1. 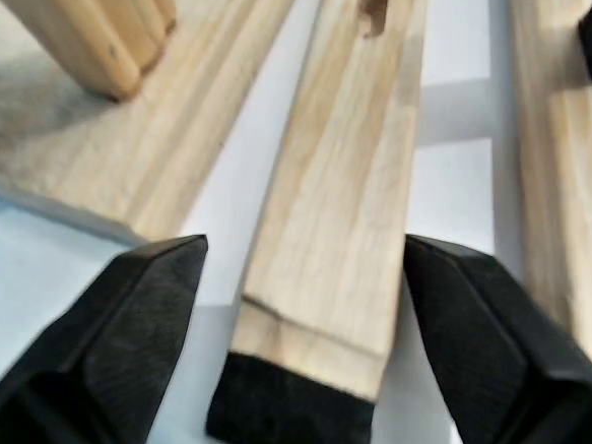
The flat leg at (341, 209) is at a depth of 0.093 meters.
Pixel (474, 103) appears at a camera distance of 0.125 meters.
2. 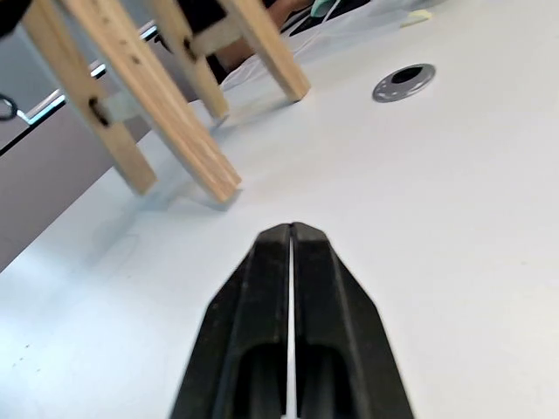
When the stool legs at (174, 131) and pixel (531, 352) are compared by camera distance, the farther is the stool legs at (174, 131).
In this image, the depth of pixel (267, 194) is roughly 0.262 meters.
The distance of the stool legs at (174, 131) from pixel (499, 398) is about 0.275 meters.
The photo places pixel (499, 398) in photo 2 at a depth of 0.098 meters.
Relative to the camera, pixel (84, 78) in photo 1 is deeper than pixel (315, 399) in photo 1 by 0.048 meters.
